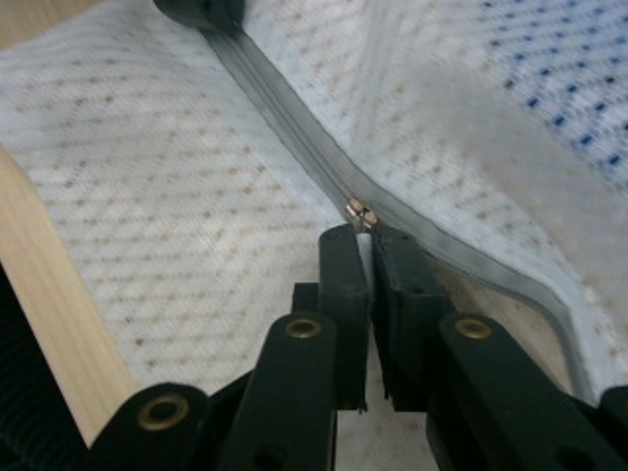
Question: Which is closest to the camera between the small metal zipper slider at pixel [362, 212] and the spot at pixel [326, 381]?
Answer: spot at pixel [326, 381]

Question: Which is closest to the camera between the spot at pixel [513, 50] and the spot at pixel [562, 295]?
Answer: spot at pixel [562, 295]

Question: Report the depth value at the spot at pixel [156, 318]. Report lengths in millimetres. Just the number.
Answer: 119

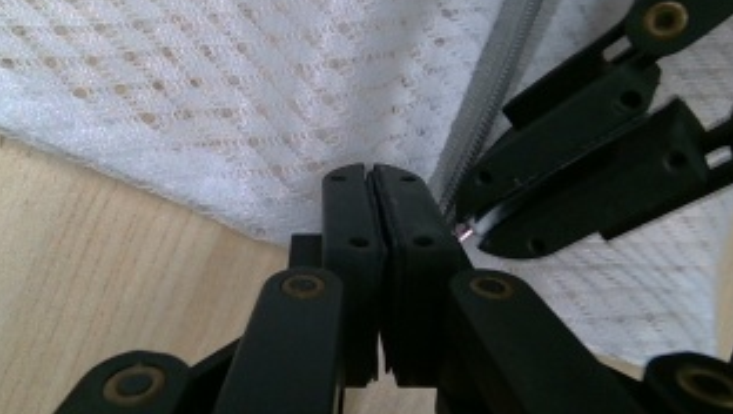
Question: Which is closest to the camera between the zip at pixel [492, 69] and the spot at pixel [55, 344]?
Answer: spot at pixel [55, 344]

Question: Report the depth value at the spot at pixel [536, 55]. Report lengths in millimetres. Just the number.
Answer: 122

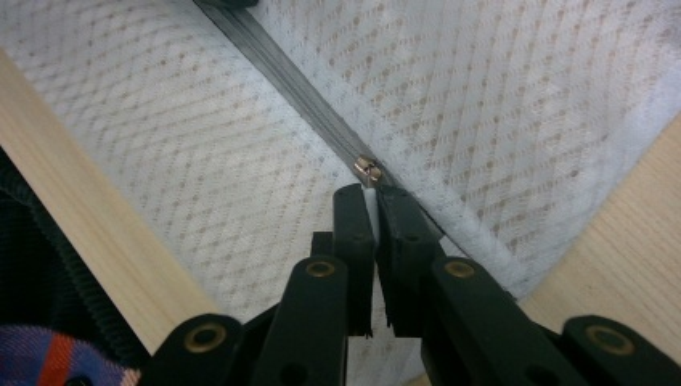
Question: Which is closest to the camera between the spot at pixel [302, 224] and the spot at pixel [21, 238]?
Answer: spot at pixel [302, 224]

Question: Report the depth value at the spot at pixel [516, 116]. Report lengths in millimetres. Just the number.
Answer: 115

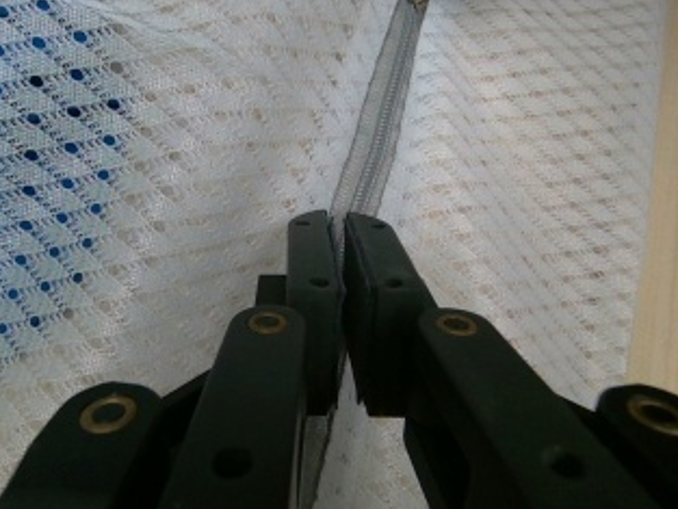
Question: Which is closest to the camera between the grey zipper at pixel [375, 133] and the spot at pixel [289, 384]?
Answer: spot at pixel [289, 384]

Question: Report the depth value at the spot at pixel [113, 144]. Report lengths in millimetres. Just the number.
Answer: 105

